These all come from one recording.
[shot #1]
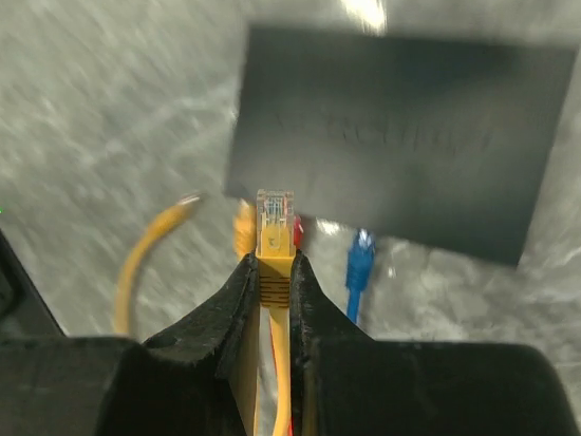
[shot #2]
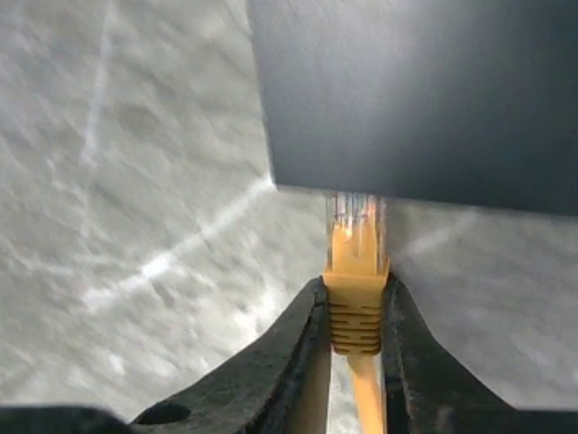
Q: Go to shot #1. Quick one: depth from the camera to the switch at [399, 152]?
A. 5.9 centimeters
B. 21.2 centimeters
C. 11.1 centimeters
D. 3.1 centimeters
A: B
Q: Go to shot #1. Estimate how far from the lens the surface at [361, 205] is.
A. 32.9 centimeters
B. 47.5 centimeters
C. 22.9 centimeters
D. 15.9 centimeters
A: C
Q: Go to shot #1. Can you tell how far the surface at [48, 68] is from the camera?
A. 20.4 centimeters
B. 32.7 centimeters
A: B
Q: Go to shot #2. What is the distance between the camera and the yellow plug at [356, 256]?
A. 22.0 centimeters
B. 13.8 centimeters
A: B
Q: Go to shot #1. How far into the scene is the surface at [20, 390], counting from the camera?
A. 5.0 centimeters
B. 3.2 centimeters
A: B
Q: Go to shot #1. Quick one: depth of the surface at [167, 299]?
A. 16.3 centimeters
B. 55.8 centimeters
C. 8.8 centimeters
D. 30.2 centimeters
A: D
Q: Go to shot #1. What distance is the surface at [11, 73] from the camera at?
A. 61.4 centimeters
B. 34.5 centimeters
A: B
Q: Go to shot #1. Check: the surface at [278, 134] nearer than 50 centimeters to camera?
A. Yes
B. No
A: A
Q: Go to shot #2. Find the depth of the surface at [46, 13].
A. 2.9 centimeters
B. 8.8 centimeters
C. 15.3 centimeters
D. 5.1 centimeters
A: C
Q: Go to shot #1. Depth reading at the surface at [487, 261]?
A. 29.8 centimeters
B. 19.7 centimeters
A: B
